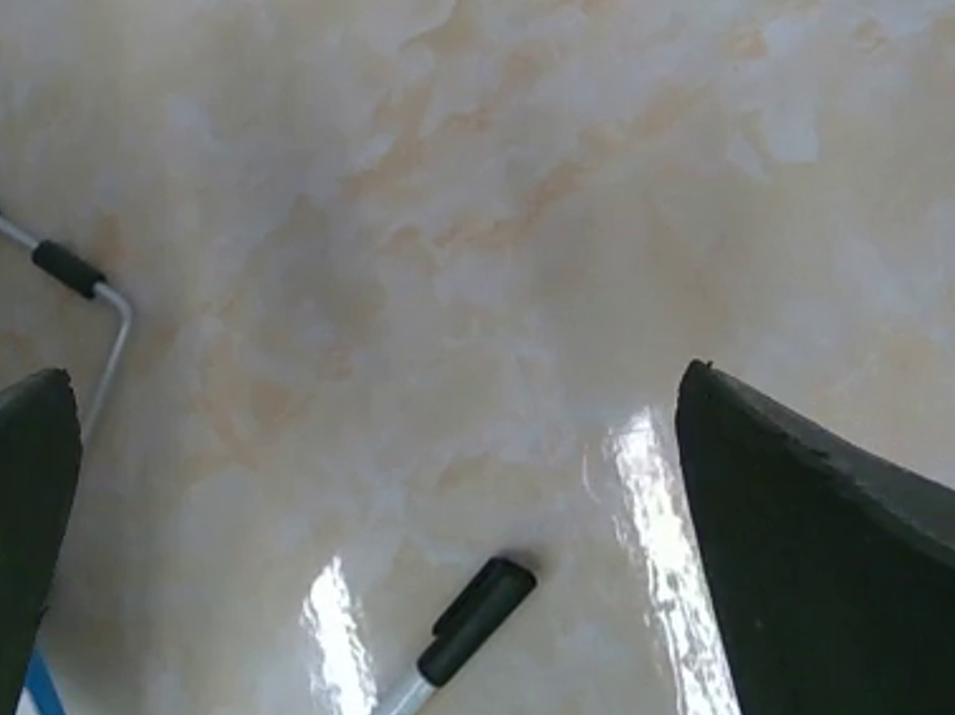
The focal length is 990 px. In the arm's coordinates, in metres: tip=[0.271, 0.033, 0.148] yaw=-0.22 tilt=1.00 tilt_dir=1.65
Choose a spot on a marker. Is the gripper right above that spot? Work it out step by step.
Marker: pixel (498, 589)
Going straight down, the gripper lands at: (594, 352)
Gap right in the picture ≈ -0.025 m
Gap up in the picture ≈ -0.066 m
Picture right, in the arm's axes = (cos(yaw), sin(yaw)) = (cos(-0.22), sin(-0.22)) = (0.976, -0.218)
Picture up, in the arm's axes = (-sin(yaw), cos(yaw)) = (0.218, 0.976)
Move = gap right × picture right + gap up × picture up = -0.025 × (0.976, -0.218) + (-0.066) × (0.218, 0.976) = (-0.039, -0.059) m
Goal = tip + move = (0.271, 0.033) + (-0.039, -0.059) = (0.232, -0.026) m
Length of the move = √((-0.039)² + (-0.059)²) = 0.071 m
Lined up (within 0.02 m)? 0.071 ≥ 0.02, so no
